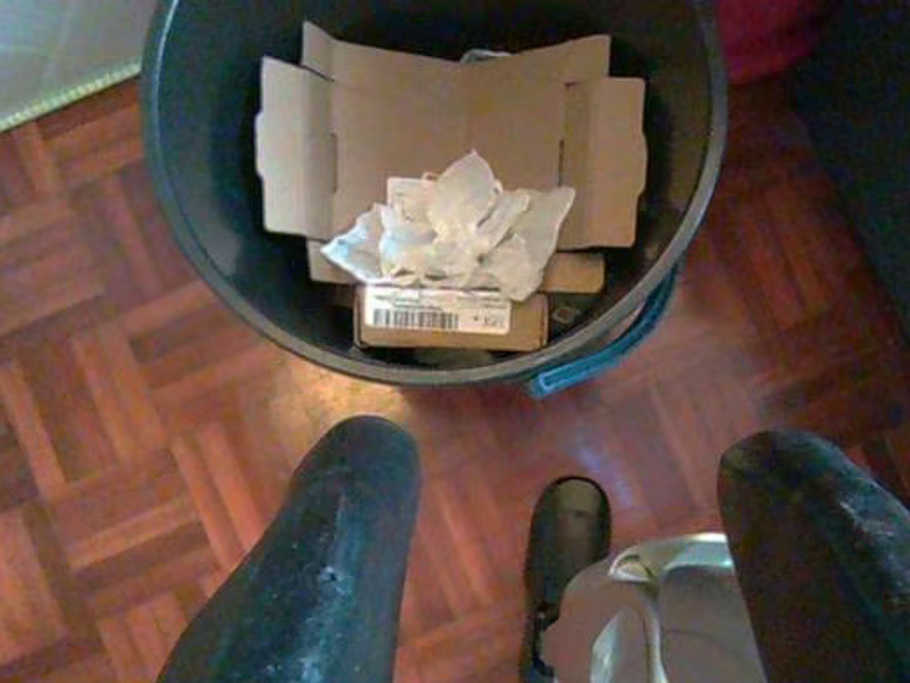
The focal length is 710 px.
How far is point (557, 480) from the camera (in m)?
0.642
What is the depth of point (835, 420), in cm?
64.2
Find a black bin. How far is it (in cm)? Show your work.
Position in the image: (206, 51)
Edge pixels: (157, 192), (710, 192)
Size in the image = 710 - 157 = 553 px
Real size ≈ 28.9 cm
Depth = focal length * real size / size in the image = 710 * 28.9 / 553 = 37.1 cm
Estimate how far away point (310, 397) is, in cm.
65.1
